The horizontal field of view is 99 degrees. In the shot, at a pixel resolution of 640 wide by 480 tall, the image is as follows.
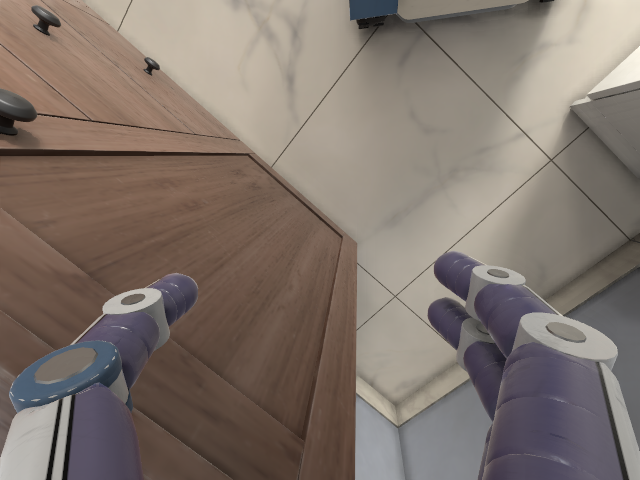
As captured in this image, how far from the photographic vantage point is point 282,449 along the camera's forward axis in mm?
204

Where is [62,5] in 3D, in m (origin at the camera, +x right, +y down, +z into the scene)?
(-0.565, -0.515, 0.604)

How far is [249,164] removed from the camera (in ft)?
2.325

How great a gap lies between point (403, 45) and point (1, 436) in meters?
0.947

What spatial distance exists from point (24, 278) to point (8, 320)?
0.042 m

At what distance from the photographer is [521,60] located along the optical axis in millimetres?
715

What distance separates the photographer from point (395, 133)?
805 mm

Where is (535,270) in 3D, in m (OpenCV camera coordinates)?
(0.678, 0.096, 0.866)

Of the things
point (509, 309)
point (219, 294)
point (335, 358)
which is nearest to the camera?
point (509, 309)

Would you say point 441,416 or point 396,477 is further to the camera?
point 441,416

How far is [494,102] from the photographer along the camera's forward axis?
750 millimetres

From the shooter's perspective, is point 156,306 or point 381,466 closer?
point 156,306

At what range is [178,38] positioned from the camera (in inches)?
31.81

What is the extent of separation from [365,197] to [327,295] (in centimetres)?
48.6

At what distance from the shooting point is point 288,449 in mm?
208

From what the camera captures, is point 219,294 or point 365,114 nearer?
point 219,294

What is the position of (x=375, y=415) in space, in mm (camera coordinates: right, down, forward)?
(198, 626, 982)

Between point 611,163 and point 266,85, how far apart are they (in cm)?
99.1

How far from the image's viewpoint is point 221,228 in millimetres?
389

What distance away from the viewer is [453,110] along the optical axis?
2.521 ft

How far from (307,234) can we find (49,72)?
46.6cm

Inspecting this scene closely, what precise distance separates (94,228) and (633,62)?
1.015 m

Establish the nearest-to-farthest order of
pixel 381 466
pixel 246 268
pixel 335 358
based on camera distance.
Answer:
pixel 335 358, pixel 246 268, pixel 381 466
